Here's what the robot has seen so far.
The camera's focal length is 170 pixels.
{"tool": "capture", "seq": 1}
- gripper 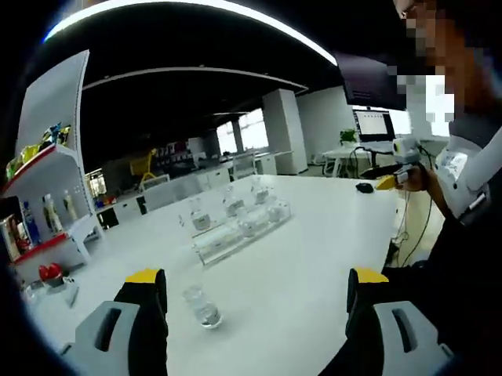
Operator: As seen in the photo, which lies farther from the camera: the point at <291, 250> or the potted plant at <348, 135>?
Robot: The potted plant at <348, 135>.
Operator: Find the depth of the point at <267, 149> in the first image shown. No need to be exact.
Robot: 5.06 m.
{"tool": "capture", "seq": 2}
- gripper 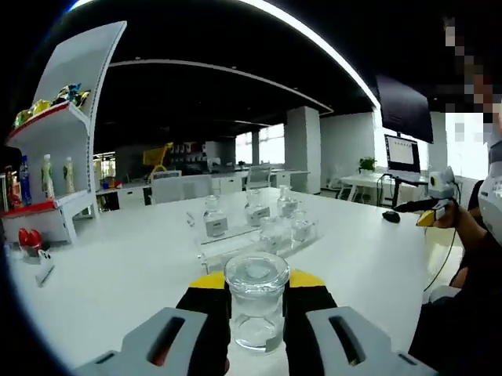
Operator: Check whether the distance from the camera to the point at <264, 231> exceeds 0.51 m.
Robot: No.
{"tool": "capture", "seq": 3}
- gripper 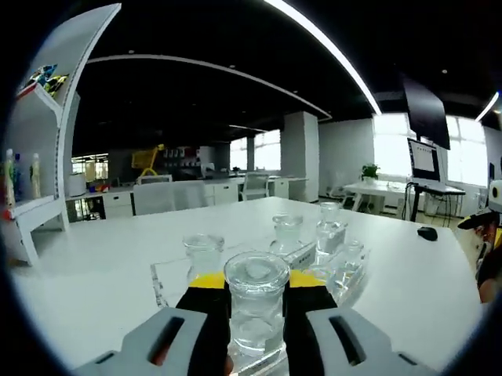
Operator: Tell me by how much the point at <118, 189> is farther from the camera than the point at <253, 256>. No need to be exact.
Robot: 1.65 m.
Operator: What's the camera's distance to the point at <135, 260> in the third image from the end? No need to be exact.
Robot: 0.43 m.
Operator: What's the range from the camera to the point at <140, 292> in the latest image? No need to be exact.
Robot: 0.21 m.
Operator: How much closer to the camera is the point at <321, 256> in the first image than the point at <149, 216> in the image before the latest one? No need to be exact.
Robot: 0.33 m.
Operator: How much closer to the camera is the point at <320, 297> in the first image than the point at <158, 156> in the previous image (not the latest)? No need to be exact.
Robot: 1.98 m.
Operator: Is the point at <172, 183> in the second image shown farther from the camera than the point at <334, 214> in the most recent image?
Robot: Yes.
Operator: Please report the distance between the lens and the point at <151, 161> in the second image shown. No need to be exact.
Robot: 2.17 m.
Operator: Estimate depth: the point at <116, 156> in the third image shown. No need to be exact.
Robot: 3.36 m.
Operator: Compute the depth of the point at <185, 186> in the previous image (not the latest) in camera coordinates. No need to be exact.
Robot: 1.10 m.
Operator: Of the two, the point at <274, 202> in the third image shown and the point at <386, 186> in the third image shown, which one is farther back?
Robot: The point at <386, 186> in the third image shown.
